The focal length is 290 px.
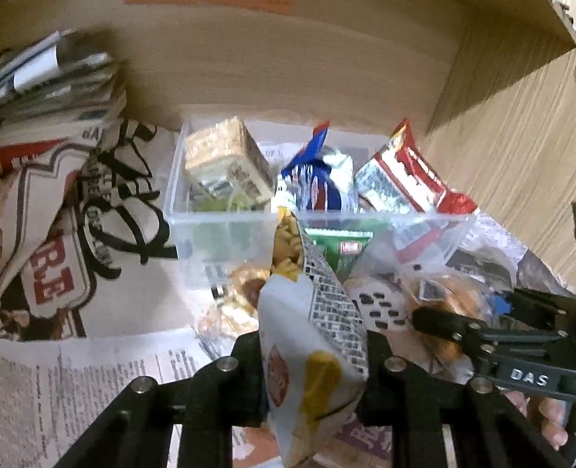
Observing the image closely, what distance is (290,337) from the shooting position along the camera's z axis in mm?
76

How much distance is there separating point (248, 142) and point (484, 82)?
16.21 inches

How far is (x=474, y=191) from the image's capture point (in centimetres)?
40.1

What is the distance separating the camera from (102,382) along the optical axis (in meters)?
0.13

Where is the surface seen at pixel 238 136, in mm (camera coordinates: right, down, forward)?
(-37, -72, 201)

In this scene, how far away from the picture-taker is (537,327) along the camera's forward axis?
0.14 meters

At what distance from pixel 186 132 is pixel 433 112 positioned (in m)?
0.45

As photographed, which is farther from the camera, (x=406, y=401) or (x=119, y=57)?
(x=119, y=57)

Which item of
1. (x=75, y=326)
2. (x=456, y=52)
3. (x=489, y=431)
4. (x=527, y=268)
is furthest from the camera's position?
(x=456, y=52)

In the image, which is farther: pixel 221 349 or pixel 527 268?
pixel 527 268

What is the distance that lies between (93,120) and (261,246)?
0.20 meters

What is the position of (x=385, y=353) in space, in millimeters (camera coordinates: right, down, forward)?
(31, 39, 84)

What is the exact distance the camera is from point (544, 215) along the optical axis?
11.15 inches

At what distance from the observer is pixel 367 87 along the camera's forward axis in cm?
39.0

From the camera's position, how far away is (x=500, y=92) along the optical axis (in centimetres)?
31.7

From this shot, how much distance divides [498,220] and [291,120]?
0.36 m

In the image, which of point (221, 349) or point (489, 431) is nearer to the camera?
point (489, 431)

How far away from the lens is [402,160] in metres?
0.22

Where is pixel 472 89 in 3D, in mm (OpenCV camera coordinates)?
(307, -249, 364)

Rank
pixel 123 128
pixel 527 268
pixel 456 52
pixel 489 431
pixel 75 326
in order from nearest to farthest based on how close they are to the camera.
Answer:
pixel 489 431 → pixel 75 326 → pixel 123 128 → pixel 527 268 → pixel 456 52

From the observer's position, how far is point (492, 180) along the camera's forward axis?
0.36m

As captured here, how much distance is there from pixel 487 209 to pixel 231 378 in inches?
18.18

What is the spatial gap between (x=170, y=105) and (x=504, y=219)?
50.7 centimetres
